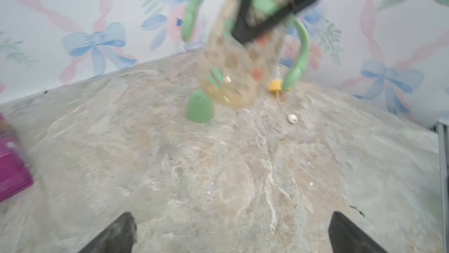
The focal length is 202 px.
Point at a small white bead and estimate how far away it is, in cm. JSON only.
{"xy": [292, 118], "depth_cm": 47.2}
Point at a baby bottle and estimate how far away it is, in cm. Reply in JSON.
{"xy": [238, 68], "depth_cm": 19.0}
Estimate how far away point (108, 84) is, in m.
0.494
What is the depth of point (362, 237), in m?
0.075
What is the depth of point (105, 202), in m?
0.278
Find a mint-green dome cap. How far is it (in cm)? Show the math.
Pixel: (199, 110)
Edges: (187, 104), (213, 108)
Apparent size = √((213 - 187)² + (108 - 104)²) = 26 px
True size ≈ 5.6 cm
Depth = focal length · true size / apparent size = 202 · 5.6 / 26 = 43.5 cm
